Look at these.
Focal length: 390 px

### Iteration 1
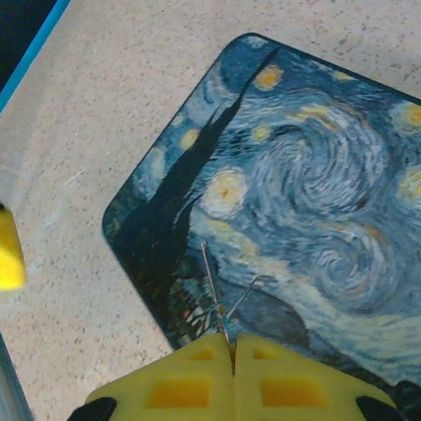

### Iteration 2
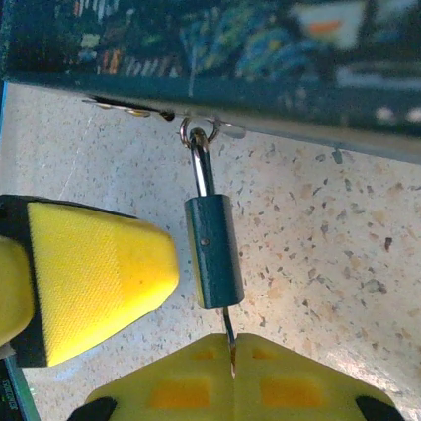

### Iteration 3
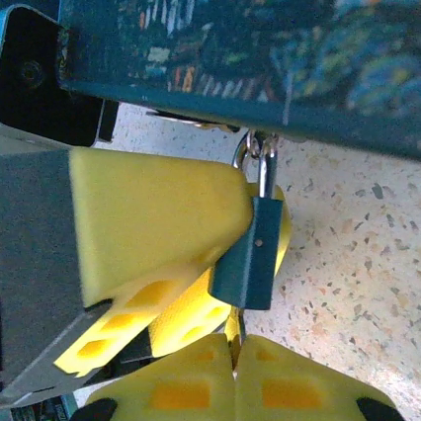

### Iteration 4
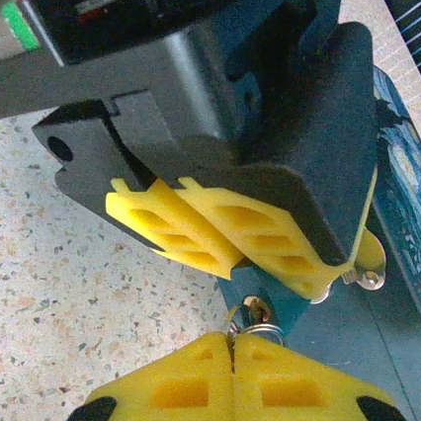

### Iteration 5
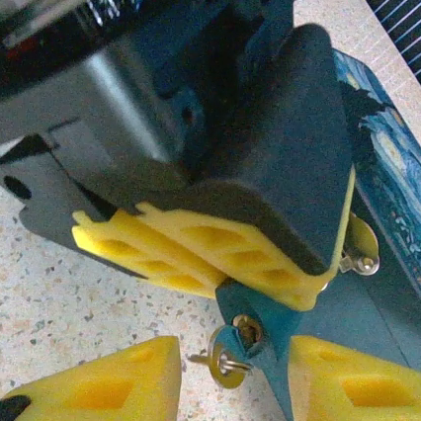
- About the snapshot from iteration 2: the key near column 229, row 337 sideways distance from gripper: left by 0.1 cm
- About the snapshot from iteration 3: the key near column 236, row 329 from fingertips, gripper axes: right by 0.0 cm / up by 0.6 cm / forward by 0.3 cm
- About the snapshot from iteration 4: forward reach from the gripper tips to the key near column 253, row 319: 0.9 cm
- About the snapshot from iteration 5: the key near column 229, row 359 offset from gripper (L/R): left by 0.1 cm
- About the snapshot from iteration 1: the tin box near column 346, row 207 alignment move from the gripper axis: right by 3.8 cm / up by 1.5 cm
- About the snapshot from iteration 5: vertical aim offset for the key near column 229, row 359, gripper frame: down by 0.2 cm
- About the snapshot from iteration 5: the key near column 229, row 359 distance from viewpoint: 9.4 cm
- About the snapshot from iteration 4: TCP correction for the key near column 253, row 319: right by 0.5 cm / up by 0.3 cm
